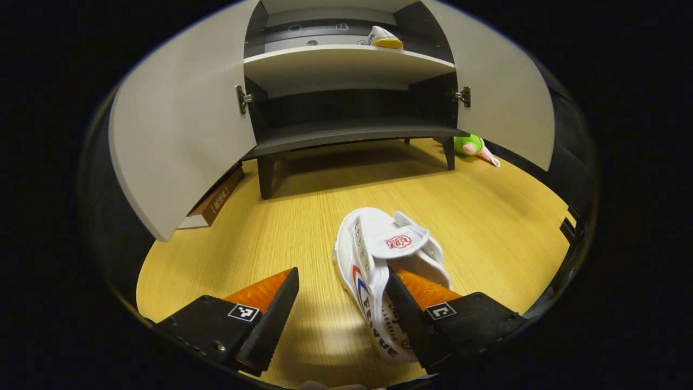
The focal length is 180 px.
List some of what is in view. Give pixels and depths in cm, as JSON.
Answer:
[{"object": "floor", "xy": [315, 242], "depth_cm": 22.4}]

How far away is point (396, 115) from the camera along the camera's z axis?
1.551 ft

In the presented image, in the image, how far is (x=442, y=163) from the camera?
15.86 inches

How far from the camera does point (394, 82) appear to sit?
0.402 m

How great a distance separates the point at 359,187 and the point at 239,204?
10.13 inches

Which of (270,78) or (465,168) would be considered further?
(465,168)

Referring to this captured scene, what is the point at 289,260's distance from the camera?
199mm

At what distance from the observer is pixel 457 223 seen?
22.2 cm

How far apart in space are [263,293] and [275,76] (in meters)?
0.430

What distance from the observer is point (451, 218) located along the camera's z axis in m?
0.232

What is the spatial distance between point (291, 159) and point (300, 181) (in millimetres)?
167

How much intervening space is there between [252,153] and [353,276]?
0.254 meters

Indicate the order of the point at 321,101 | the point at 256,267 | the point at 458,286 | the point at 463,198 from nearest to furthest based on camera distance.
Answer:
the point at 458,286, the point at 256,267, the point at 463,198, the point at 321,101

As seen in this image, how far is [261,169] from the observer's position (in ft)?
0.987

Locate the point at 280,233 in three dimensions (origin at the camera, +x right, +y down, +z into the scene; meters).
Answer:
(-0.096, 0.060, 0.242)

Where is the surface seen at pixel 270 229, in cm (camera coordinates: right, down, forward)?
(-11.6, 5.7, 25.0)

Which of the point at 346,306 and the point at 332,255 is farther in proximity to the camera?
the point at 332,255

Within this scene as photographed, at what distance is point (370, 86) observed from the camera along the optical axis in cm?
42.9
